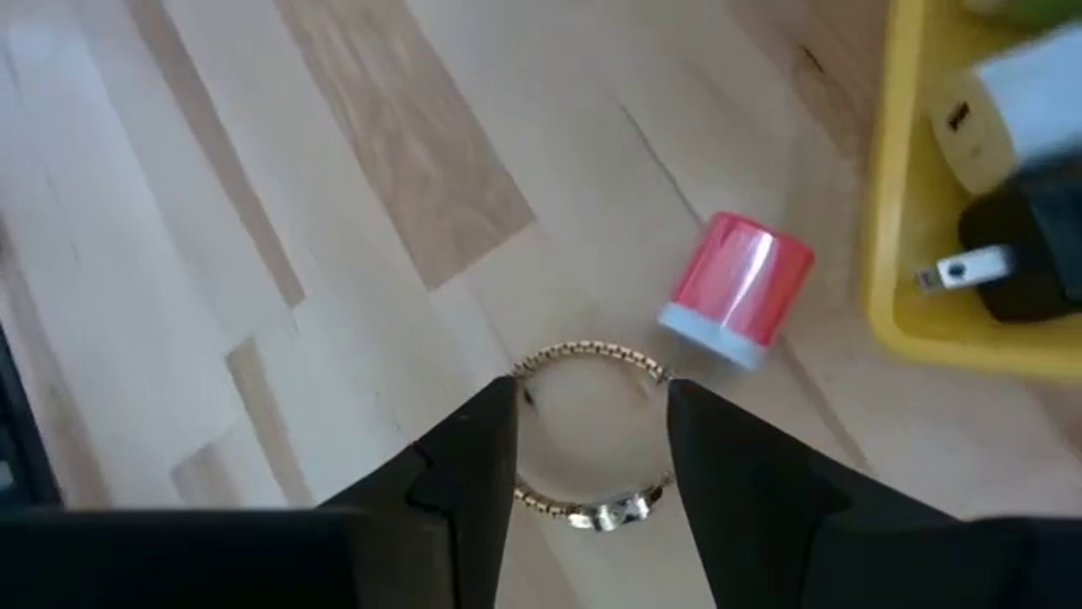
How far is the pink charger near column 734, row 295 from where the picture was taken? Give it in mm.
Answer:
138
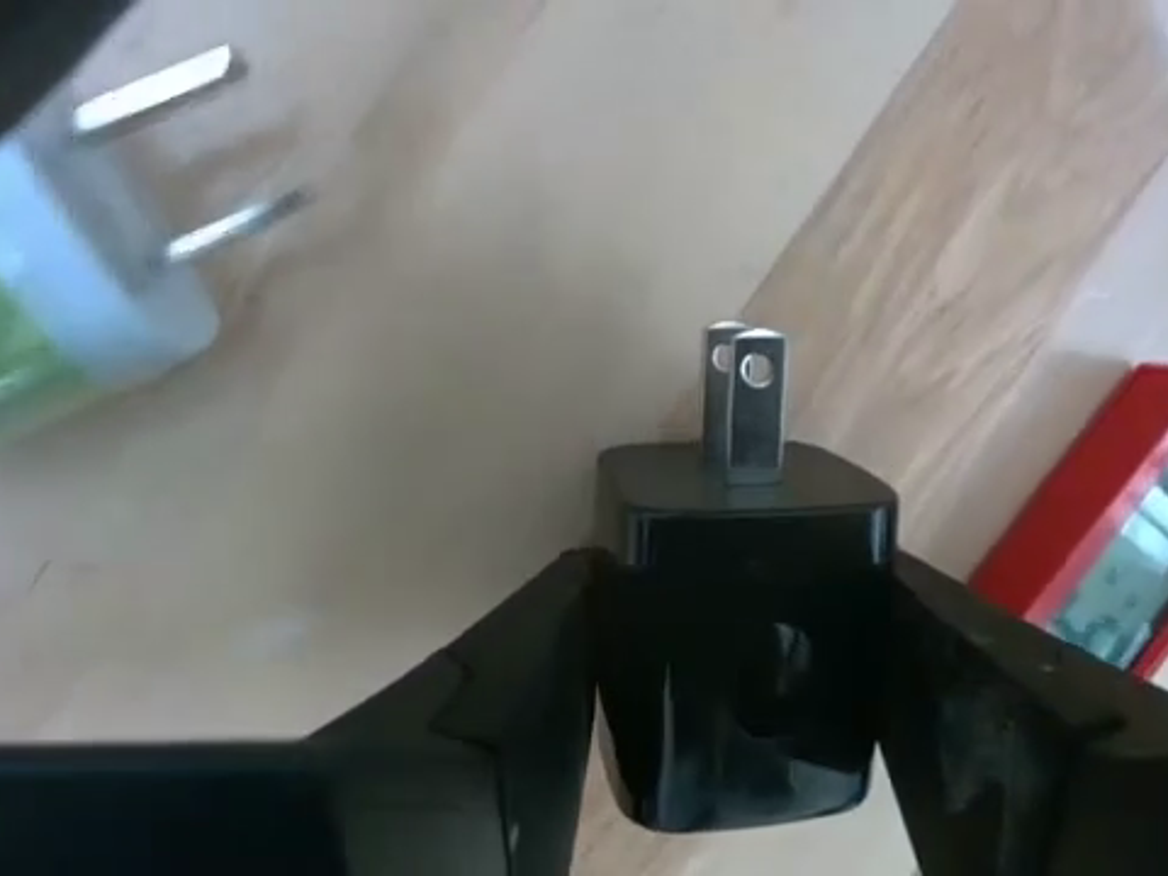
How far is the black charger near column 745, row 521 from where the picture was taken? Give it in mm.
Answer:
86
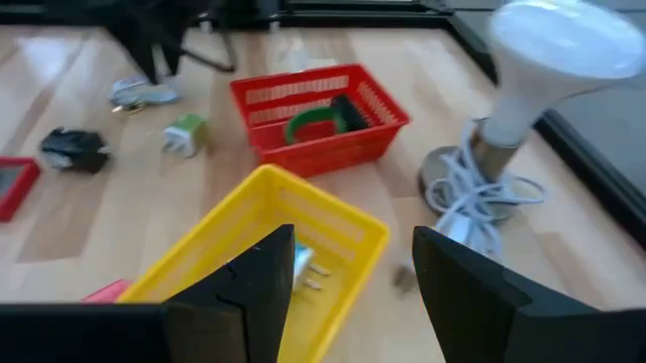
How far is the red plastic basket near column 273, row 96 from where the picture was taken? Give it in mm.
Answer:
355
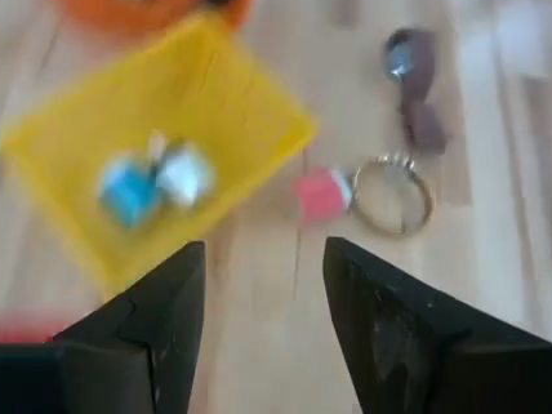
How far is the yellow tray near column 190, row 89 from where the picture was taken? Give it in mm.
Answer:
312
